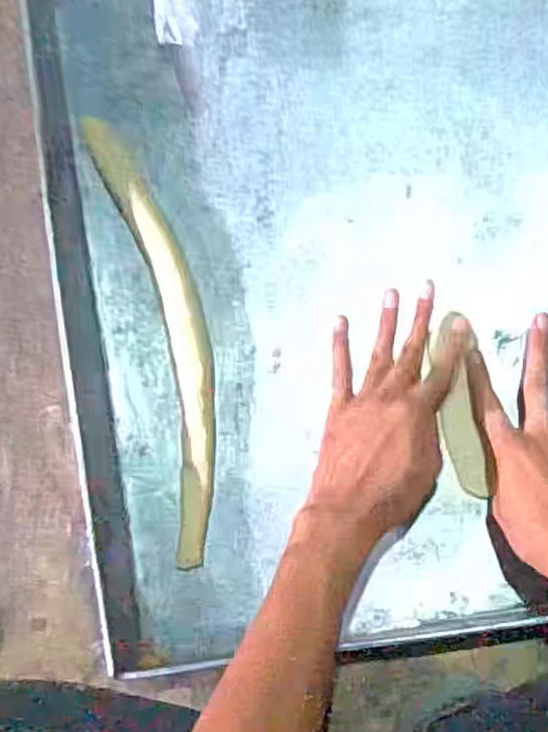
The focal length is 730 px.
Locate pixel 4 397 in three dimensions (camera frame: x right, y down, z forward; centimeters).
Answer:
(-18.0, 3.1, 56.9)

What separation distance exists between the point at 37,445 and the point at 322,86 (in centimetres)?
32.5

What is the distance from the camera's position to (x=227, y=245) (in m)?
0.563

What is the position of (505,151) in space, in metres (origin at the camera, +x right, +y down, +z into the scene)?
(0.172, -0.151, 0.554)

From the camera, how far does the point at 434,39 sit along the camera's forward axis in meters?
0.575

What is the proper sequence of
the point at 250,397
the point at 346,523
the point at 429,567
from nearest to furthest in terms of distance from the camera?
the point at 346,523
the point at 429,567
the point at 250,397

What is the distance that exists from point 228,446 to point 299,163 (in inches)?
8.24

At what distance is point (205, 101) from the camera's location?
0.587 meters

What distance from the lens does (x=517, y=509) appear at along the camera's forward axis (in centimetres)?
43.4

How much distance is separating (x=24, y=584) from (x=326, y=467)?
0.742ft

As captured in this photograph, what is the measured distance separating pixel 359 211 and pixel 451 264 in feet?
0.251

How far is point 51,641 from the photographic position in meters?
0.515

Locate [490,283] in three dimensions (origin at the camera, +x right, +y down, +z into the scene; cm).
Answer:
(15.9, -5.7, 53.4)

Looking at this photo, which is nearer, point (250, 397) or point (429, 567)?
point (429, 567)

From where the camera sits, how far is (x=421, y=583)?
1.603 feet

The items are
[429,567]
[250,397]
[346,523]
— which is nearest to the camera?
[346,523]

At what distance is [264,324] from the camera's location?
0.552 metres

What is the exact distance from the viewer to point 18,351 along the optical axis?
576 mm

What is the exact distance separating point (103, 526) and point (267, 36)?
0.362 meters

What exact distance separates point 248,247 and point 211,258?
27 mm

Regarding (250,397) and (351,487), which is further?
(250,397)

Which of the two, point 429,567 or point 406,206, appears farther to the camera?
point 406,206

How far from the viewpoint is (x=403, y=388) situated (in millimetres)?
487
